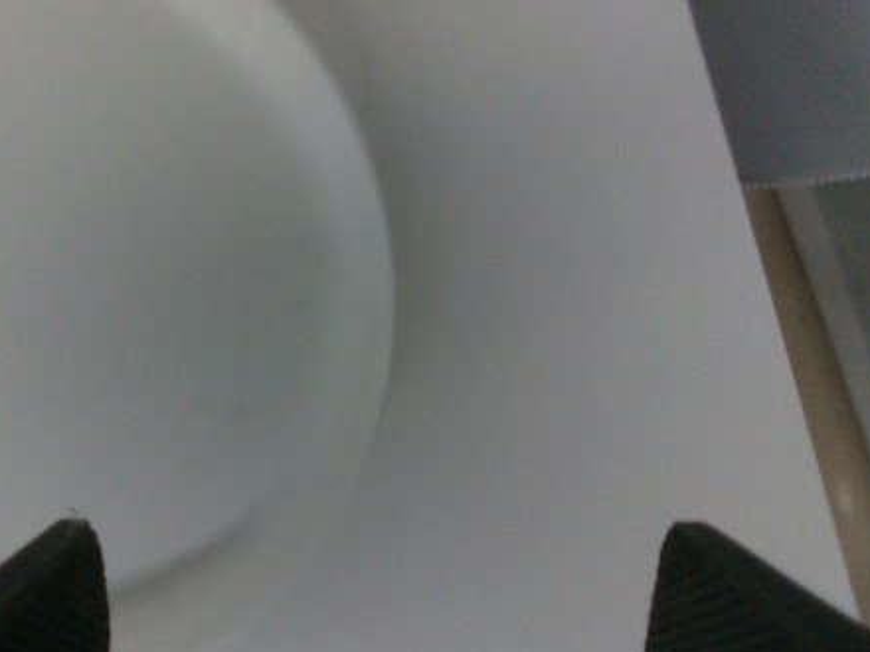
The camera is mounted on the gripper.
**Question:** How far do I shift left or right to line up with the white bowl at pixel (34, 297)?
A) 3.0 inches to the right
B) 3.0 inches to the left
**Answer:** B

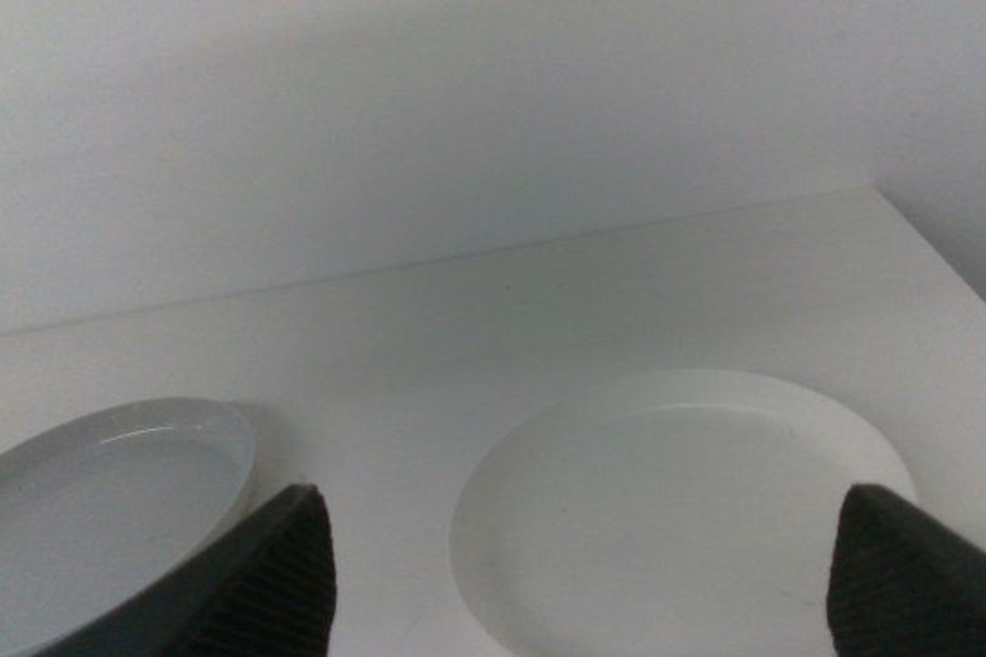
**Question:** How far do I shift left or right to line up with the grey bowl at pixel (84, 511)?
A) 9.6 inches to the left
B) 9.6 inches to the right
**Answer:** A

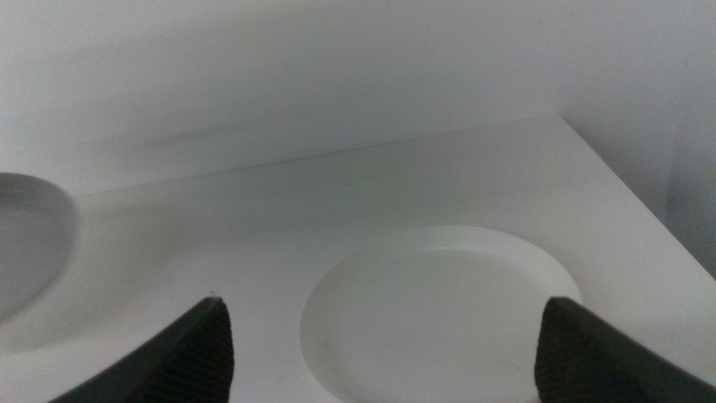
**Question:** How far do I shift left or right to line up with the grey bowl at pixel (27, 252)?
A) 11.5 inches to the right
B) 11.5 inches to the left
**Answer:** B

